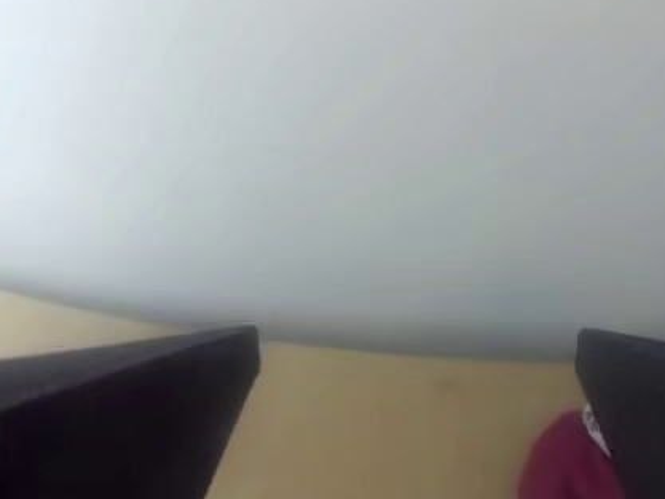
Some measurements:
**Question:** hey which is further back, the surface at (606, 110) or the surface at (104, 39)
1: the surface at (606, 110)
2: the surface at (104, 39)
**Answer:** 2

**Question:** the surface at (348, 94) or the surface at (383, 443) nearer to camera
1: the surface at (348, 94)
2: the surface at (383, 443)
**Answer:** 2

**Question:** Give me the range from the camera to the surface at (641, 23).
1: 29 centimeters
2: 42 centimeters
**Answer:** 2

